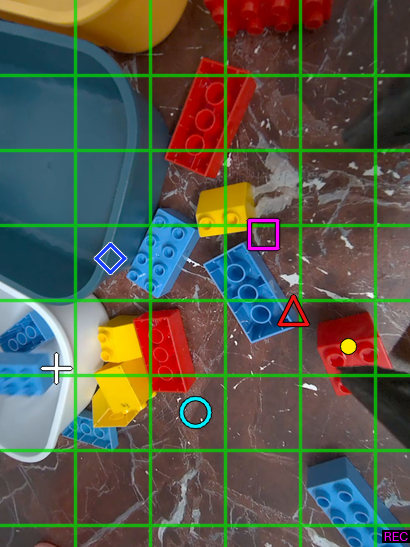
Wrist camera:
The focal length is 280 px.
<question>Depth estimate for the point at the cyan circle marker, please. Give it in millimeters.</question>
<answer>255 mm</answer>
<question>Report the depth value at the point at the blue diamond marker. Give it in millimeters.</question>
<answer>174 mm</answer>
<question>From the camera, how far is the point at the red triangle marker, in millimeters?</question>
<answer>205 mm</answer>
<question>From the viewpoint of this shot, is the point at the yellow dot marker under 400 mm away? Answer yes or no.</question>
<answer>Yes</answer>
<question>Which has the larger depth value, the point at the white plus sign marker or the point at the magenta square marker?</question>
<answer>The point at the white plus sign marker</answer>
